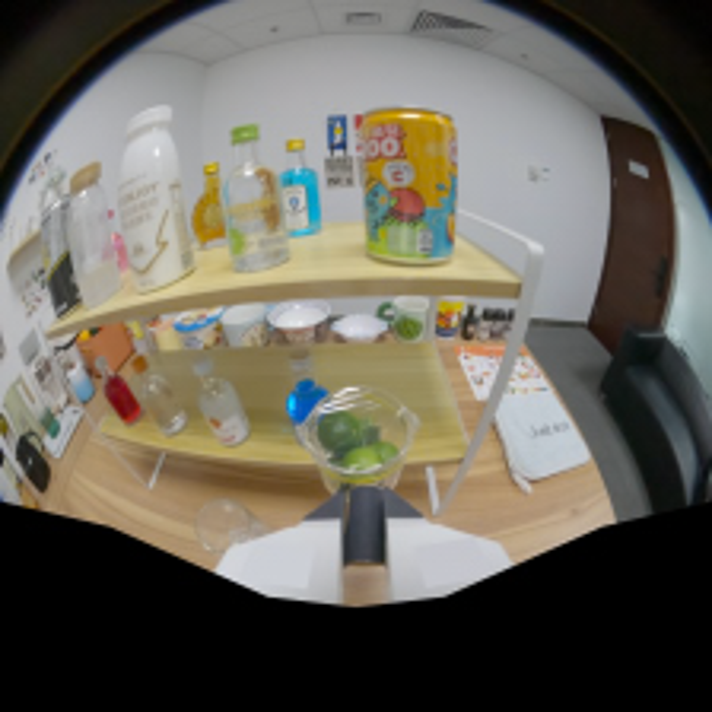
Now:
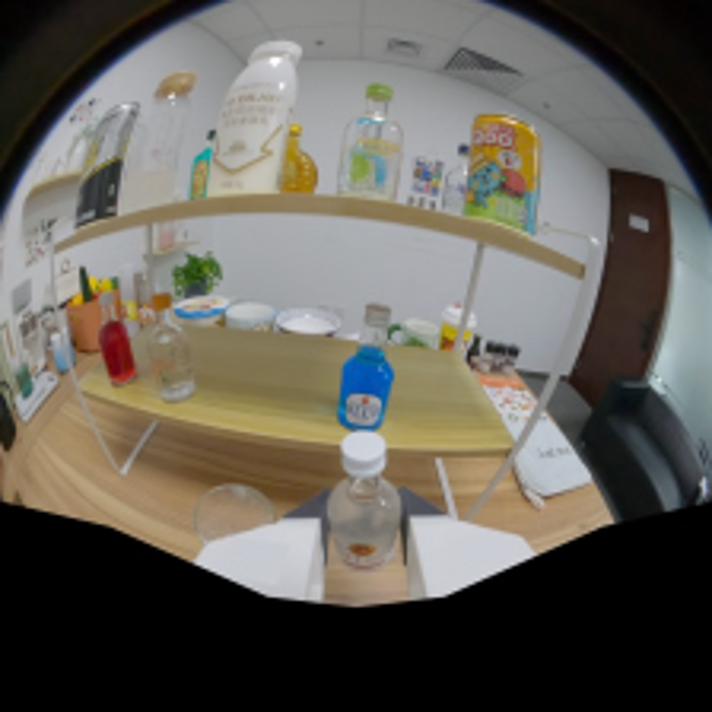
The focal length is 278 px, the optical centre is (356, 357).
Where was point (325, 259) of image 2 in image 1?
hidden
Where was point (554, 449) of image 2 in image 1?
[550, 426]
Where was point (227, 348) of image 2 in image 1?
[212, 372]
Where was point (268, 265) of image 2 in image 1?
hidden
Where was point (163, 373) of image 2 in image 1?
[157, 417]
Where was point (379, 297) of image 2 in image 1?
hidden
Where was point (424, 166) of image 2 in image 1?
hidden
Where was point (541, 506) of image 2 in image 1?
[529, 491]
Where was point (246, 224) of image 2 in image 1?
hidden
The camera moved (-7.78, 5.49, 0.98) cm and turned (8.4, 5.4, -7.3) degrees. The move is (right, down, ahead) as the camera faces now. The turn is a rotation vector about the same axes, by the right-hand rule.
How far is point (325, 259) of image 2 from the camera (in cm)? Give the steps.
In image 1: hidden, so can't triangulate
Depth ≈ 189.3 cm
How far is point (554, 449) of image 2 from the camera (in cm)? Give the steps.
In image 1: (550, 426)
Lens distortion: too large to triangulate
Depth ≈ 40.4 cm
